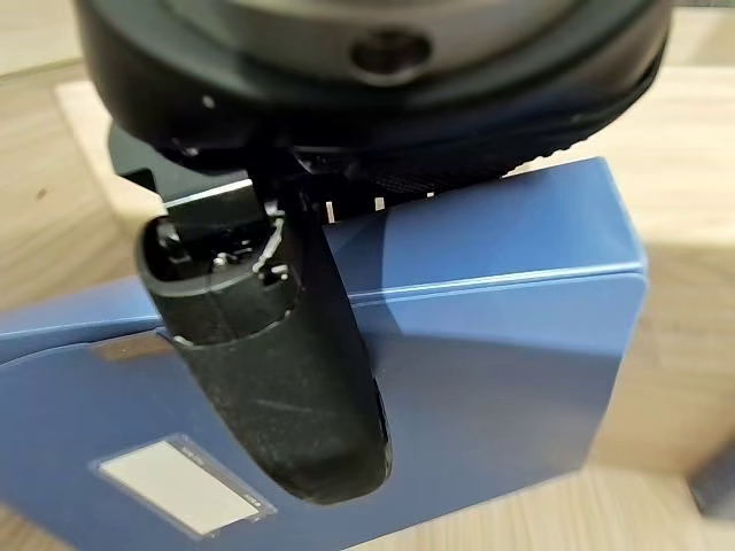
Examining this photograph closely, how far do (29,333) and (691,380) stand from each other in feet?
1.11

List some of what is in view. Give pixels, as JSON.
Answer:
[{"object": "pale label", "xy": [185, 483]}]

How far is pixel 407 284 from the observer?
0.07m

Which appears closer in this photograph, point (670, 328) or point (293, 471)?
point (293, 471)

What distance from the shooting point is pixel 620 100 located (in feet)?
0.18

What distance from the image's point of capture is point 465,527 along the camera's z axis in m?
0.27

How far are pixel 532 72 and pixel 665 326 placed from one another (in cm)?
24.1

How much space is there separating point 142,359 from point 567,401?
0.367 feet

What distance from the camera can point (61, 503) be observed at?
5.17 inches

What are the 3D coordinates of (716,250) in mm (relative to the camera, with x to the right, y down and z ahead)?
(183, -19, 181)

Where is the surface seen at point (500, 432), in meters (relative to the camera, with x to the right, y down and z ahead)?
(0.042, 0.045, 0.109)

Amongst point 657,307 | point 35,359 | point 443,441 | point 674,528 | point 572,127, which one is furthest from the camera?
point 674,528

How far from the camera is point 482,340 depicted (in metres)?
0.08

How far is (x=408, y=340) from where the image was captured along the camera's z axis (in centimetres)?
8.0

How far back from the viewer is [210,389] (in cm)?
5.4

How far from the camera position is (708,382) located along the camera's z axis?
9.10 inches

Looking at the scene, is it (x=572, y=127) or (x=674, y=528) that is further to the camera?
(x=674, y=528)

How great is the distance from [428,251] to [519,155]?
0.084 ft
